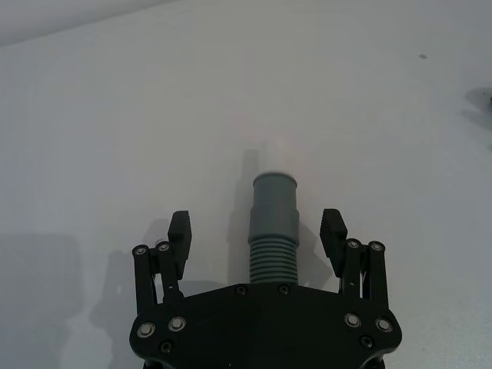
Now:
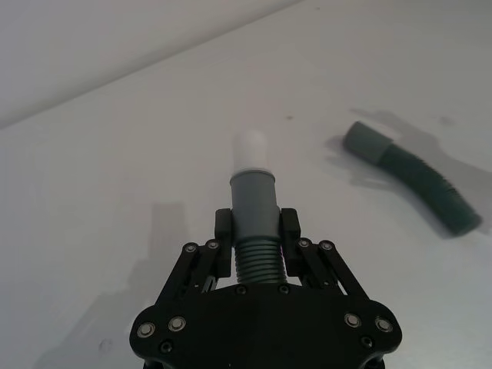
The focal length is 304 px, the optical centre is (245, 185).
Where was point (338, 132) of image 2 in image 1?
[487, 85]
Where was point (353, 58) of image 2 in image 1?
out of view
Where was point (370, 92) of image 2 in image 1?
out of view
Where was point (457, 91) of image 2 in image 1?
out of view
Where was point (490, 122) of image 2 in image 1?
out of view
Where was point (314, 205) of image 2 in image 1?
[433, 164]
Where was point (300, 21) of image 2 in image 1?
out of view
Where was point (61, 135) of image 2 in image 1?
[165, 40]
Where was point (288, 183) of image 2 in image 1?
[404, 131]
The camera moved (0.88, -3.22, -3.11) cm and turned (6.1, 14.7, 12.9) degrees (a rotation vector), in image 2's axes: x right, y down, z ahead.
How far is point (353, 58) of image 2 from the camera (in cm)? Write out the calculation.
Match in image 1: out of view, so can't triangulate
Depth ≈ 42.3 cm
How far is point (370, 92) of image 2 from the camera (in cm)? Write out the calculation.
Match in image 1: out of view, so can't triangulate
Depth ≈ 38.0 cm
